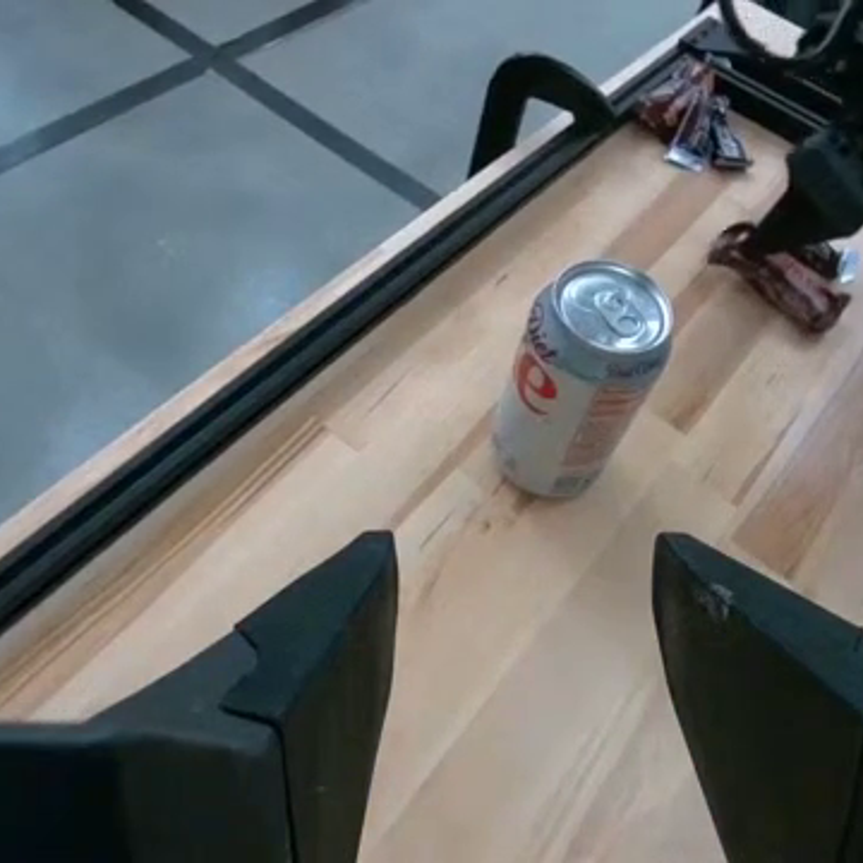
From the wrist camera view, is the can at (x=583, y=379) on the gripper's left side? no
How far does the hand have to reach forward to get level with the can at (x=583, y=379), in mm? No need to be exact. 229mm
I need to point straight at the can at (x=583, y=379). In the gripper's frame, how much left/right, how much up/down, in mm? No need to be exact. 41mm right, then 36mm down
